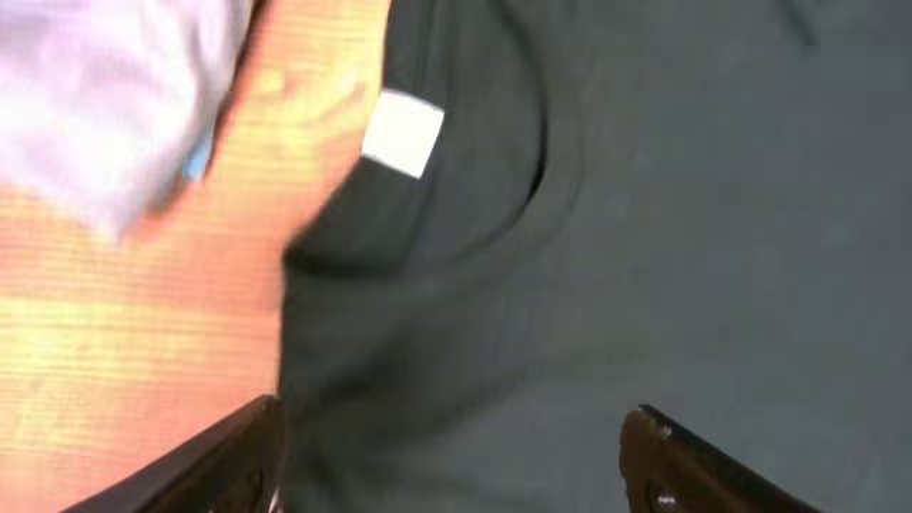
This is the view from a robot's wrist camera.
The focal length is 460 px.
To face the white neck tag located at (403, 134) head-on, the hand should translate 0.027 m left and 0.025 m up.
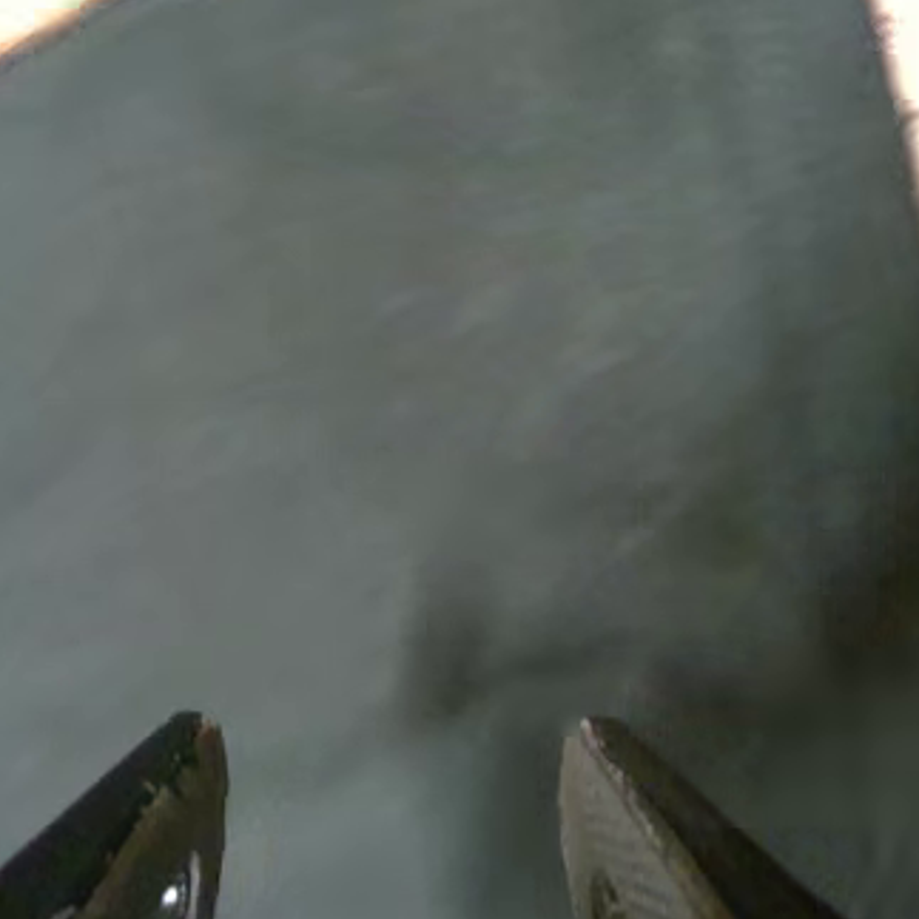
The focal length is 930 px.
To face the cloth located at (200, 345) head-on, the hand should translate 0.031 m left and 0.020 m up.
